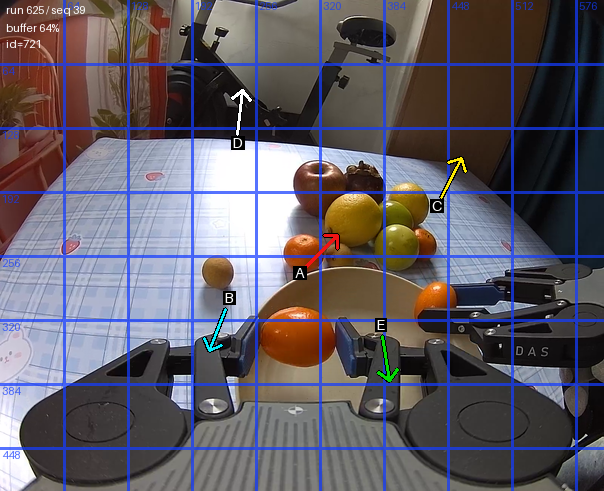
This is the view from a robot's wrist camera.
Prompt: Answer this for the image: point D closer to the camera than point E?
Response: no

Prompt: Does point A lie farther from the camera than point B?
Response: yes

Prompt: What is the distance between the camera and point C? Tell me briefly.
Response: Roughly 25.2 inches.

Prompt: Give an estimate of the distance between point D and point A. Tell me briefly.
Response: My estimate is 37.3 inches.

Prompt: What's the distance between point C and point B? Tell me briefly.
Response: Around 31.1 inches, point to point.

